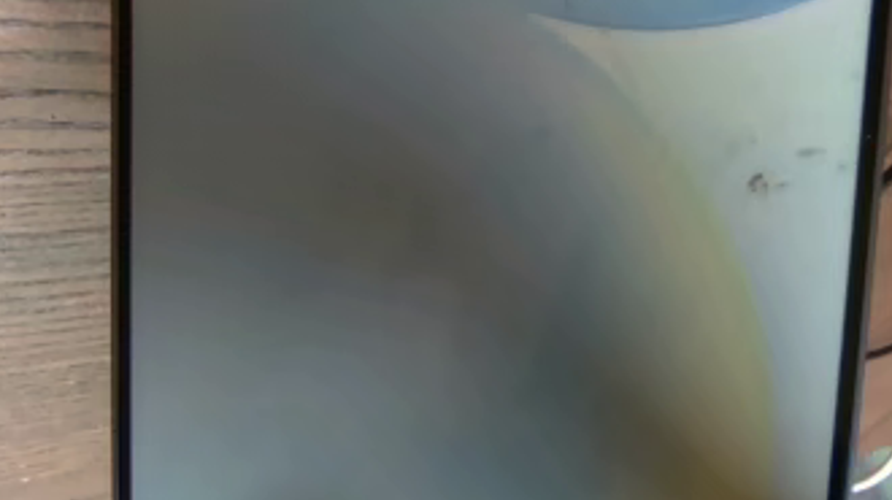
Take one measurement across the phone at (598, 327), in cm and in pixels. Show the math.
Physical span ≈ 6.6 cm
Opposite edges: (117, 327), (860, 327)
Apparent span = 860 − 117 = 743 px
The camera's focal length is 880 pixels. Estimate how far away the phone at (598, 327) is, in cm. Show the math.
Distance = focal length × physical span / apparent span = 880 × 6.6 / 743 = 7.8 cm
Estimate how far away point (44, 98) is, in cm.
12.5
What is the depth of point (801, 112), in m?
0.07
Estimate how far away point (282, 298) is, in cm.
7.6
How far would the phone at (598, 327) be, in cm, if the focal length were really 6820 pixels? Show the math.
Distance = focal length × physical span / apparent span = 6820 × 6.6 / 743 = 60.6 cm
